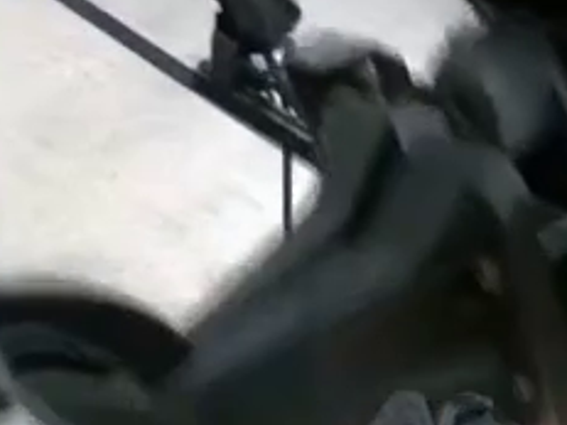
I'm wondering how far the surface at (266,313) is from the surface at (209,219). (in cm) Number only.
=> 158.6
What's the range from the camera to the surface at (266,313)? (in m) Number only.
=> 0.138
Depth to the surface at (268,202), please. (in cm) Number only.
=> 178.6
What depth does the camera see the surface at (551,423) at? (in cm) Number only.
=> 13.4
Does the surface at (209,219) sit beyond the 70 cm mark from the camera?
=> Yep
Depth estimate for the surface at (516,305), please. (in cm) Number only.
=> 12.4
